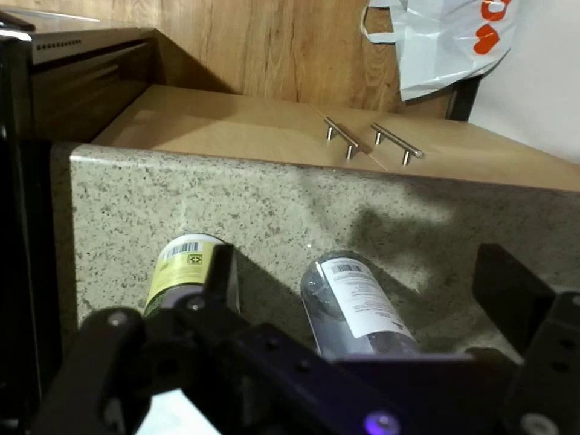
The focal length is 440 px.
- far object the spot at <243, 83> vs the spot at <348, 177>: The spot at <243, 83>.
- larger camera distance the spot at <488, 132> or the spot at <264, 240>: The spot at <488, 132>.
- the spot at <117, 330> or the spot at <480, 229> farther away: The spot at <480, 229>.
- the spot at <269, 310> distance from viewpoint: 51.2 centimeters.
